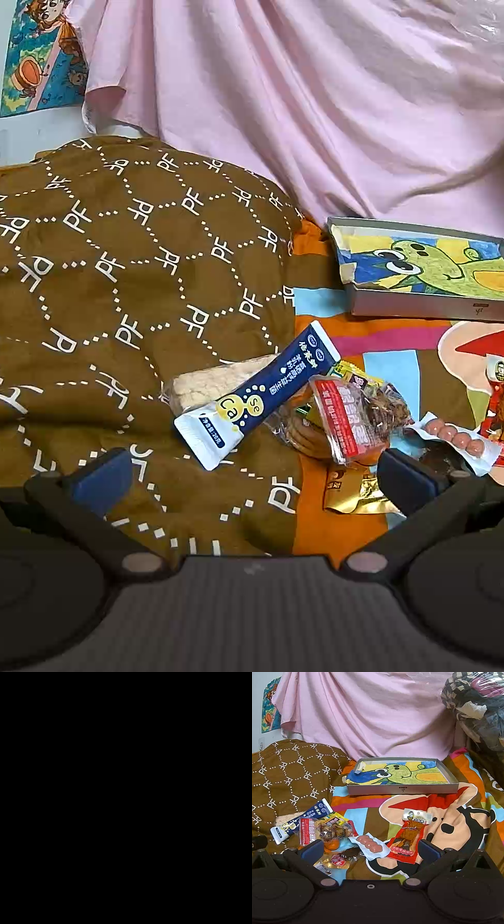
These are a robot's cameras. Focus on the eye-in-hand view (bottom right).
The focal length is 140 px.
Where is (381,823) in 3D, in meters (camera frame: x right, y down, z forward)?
(0.008, 0.064, 0.371)

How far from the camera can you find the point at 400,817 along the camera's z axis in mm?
383

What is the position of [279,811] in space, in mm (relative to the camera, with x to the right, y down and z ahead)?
(-293, 37, 358)

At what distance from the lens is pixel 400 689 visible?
1.732 ft

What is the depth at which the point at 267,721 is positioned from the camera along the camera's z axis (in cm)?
61.5

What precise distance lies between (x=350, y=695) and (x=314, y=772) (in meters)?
0.40

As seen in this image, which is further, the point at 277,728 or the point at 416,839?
the point at 277,728

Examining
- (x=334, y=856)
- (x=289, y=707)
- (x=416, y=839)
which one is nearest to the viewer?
(x=334, y=856)

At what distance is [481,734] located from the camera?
0.39 m

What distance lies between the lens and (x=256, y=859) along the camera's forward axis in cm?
5.7

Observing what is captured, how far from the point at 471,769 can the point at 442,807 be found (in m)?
0.22

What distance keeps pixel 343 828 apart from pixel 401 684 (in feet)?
2.23

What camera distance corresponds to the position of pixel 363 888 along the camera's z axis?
0.05 meters

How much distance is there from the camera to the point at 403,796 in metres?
0.42

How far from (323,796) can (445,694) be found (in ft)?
1.92

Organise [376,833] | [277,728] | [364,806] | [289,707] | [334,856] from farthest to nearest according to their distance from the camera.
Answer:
[277,728] → [289,707] → [364,806] → [376,833] → [334,856]

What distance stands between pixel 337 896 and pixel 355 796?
0.42m

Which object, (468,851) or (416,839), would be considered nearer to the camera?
(468,851)

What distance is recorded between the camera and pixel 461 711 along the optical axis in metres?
0.40

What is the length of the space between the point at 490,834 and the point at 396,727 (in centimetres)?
54.8

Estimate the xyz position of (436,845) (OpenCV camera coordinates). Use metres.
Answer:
(0.124, 0.097, 0.273)

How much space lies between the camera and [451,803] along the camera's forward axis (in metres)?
0.40
